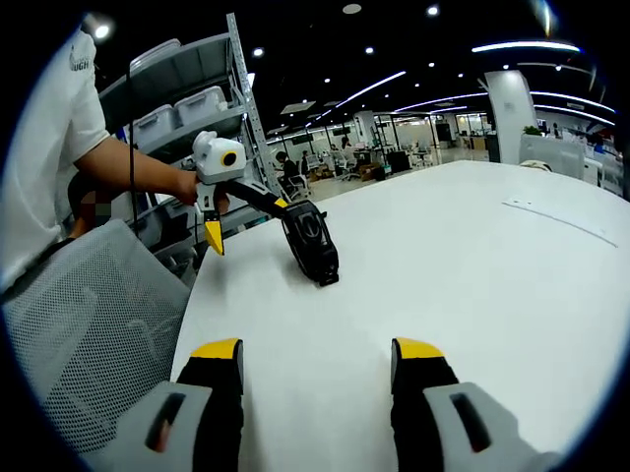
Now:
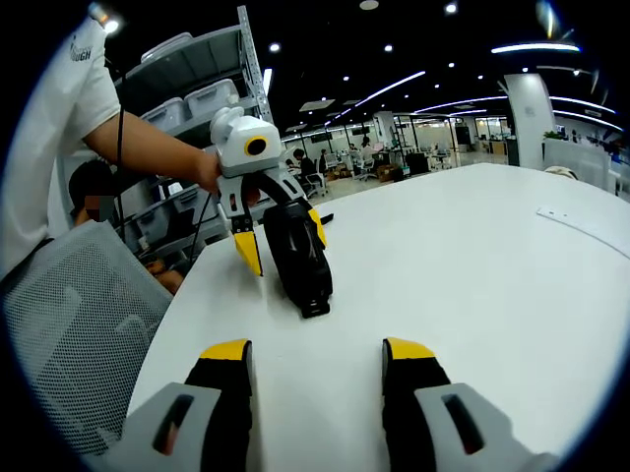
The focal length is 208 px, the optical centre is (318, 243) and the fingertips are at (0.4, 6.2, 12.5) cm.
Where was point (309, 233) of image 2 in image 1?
[320, 223]
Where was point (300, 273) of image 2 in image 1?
[314, 255]
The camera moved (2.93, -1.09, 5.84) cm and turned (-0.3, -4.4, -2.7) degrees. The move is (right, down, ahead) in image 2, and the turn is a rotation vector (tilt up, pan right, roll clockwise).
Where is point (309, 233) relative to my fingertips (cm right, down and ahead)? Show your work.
Same point in image 1: (320, 223)
Lens distortion: small
With the camera's turn undone = (320, 223) rotated by (0.3, 4.4, 2.7) degrees = (337, 222)
Parallax in x = 337 - 309 = 28 px
Pixels from centre = 337 - 318 = 19 px
Depth = (focal length × move right - pixels from centre × move ahead) / parallax = (208 × 2.93 - 19 × 5.84) / 28 = (609.44 - 110.96) / 28 = 498.48 / 28 = 17.8 cm
Right of the camera = (x - centre x) × depth / focal length = (309 - 318) × 17.8 / 208 = -0.8 cm
Down from the camera = (y - centre y) × depth / focal length = (233 - 243) × 17.8 / 208 = -0.9 cm
Offset = (right, down, depth) - fingertips = (-0.8, -0.9, 17.8) - (0.4, 6.2, 12.5) = (-1.2, -7.1, 5.3) cm
If I closed now, would that point be between the fingertips? no
